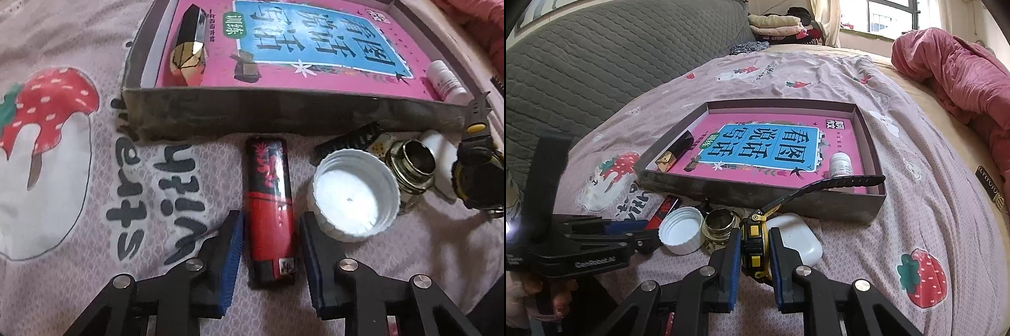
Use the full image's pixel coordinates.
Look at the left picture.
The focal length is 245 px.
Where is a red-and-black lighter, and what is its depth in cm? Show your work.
Location: (269, 204)
Edge pixels: (246, 213), (293, 209)
Apparent span = √((293 - 246)² + (213 - 209)²) = 47 px
Actual span ≈ 2.3 cm
Distance = focal length × actual span / apparent span = 245 × 2.3 / 47 = 12.0 cm
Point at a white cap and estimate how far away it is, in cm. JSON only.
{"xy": [354, 196], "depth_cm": 12.6}
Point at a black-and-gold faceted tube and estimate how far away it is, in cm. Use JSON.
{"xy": [189, 49], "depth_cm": 13.4}
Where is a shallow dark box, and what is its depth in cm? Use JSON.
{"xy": [278, 117], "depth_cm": 13.2}
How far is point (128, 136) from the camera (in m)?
0.118
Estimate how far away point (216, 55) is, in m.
0.165
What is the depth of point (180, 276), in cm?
7.2
